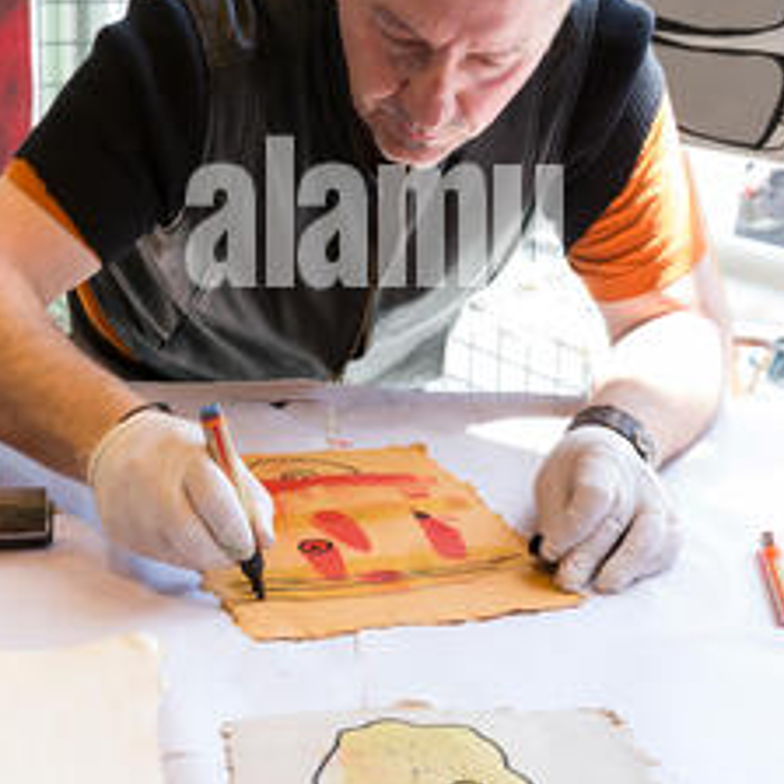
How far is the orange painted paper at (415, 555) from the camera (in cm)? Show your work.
Opposite edges: (210, 583), (536, 559)
Real size ≈ 23.4 cm
Size in pixels = sqrt((536 - 210)^2 + (583 - 559)^2) = 327 px
Focal length ≈ 1480 px
Depth = focal length * real size / size in pixels = 1480 * 23.4 / 327 = 105.9 cm
